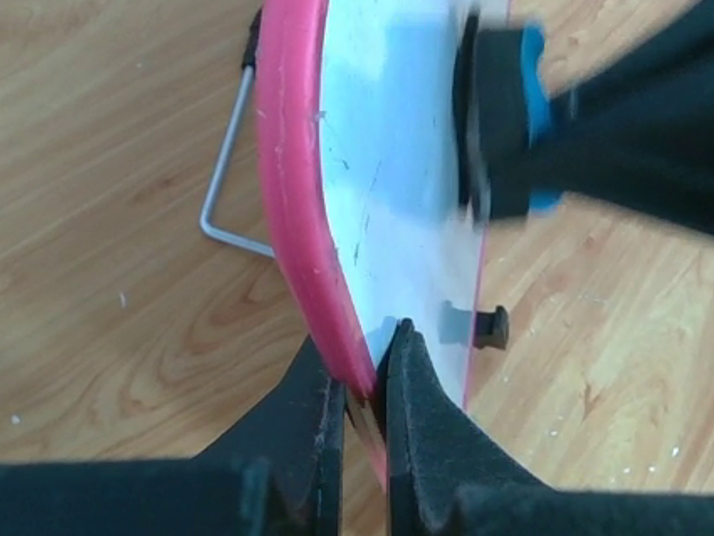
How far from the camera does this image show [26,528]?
33 mm

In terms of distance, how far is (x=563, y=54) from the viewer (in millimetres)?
545

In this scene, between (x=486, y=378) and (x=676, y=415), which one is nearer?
(x=486, y=378)

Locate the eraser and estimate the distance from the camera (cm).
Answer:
(509, 120), 21.1 cm

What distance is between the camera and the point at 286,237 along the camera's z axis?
9.2 centimetres

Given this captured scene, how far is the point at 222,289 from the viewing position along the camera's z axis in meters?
0.335

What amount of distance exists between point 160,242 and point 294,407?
24.6 cm

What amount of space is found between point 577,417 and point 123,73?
0.999ft

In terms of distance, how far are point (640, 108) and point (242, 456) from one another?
0.164 metres

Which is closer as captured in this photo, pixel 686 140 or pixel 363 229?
pixel 363 229

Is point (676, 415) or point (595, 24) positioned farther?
point (595, 24)

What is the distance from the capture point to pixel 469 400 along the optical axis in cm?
37.9

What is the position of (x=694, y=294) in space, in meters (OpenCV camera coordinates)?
(0.239, 0.019, 0.509)

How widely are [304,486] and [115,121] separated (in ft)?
0.999

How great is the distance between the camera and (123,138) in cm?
33.9

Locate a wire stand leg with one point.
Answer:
(217,178)

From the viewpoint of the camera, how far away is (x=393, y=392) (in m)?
0.104

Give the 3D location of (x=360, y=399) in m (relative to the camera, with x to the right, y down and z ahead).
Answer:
(0.001, 0.020, 0.113)

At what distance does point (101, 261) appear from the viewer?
0.312 meters
